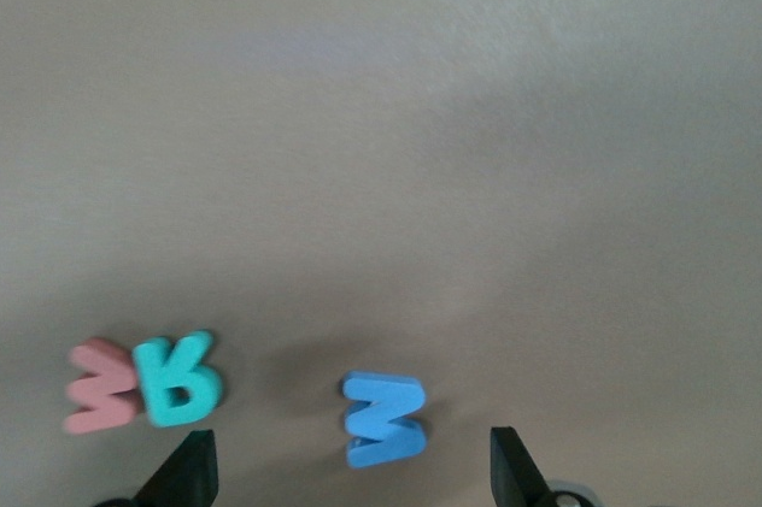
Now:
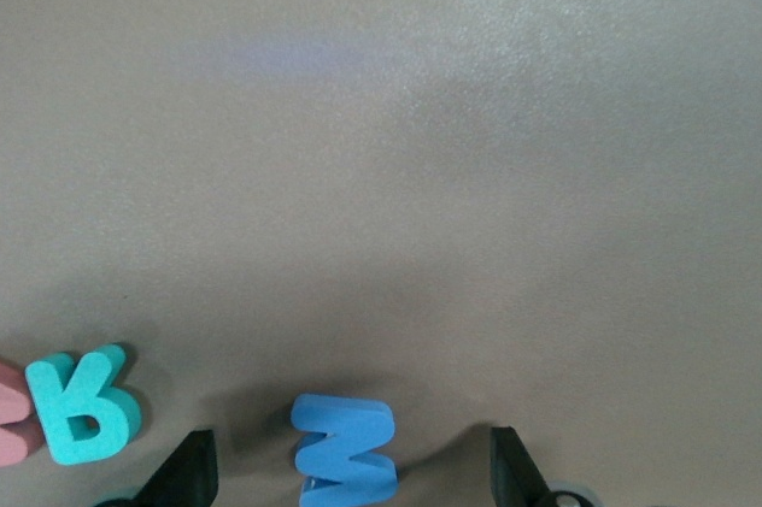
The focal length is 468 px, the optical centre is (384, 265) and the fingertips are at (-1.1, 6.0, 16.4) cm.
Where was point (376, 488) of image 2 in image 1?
[409, 445]
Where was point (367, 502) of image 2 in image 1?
[401, 456]
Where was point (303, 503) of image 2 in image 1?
[350, 458]
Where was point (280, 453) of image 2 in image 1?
[334, 417]
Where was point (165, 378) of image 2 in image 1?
[241, 358]
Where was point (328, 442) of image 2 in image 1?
[371, 409]
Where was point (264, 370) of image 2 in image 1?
[320, 351]
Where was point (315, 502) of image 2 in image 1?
[360, 457]
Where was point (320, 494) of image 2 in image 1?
[364, 450]
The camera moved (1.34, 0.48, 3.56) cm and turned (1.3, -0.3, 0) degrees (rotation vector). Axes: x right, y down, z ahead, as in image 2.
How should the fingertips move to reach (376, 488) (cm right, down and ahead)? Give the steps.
Match in image 1: (409, 445)
Lens distortion: small
Without the rotation = (409, 445) rotated by (-1.3, 0.3, 0) degrees = (412, 457)
Shift in x = 412 - 376 = 36 px
Pixels from centre = 412 - 384 = 28 px
Depth = (focal length × move right - pixels from centre × move ahead) / shift = (468 × 1.34 - 28 × 3.56) / 36 = (627.12 - 99.68) / 36 = 527.44 / 36 = 14.7 cm
Right of the camera = (x - centre x) × depth / focal length = (376 - 384) × 14.7 / 468 = -0.3 cm
Down from the camera = (y - centre y) × depth / focal length = (488 - 265) × 14.7 / 468 = 7.0 cm
From the fingertips = (right, down, depth) - fingertips = (-0.3, 7.0, 14.7) - (-1.1, 6.0, 16.4) = (0.8, 1.0, -1.7) cm
Is that point where the fingertips would close? yes
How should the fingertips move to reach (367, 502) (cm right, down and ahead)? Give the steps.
Match in image 1: (401, 456)
Lens distortion: small
Without the rotation = (401, 456) rotated by (-1.3, 0.3, 0) degrees = (404, 469)
Shift in x = 404 - 367 = 37 px
Pixels from centre = 404 - 384 = 20 px
Depth = (focal length × move right - pixels from centre × move ahead) / shift = (468 × 1.34 - 20 × 3.56) / 37 = (627.12 - 71.2) / 37 = 555.92 / 37 = 15.0 cm
Right of the camera = (x - centre x) × depth / focal length = (367 - 384) × 15.0 / 468 = -0.5 cm
Down from the camera = (y - centre y) × depth / focal length = (502 - 265) × 15.0 / 468 = 7.6 cm
From the fingertips = (right, down, depth) - fingertips = (-0.5, 7.6, 15.0) - (-1.1, 6.0, 16.4) = (0.6, 1.6, -1.4) cm
Is that point where the fingertips would close? maybe
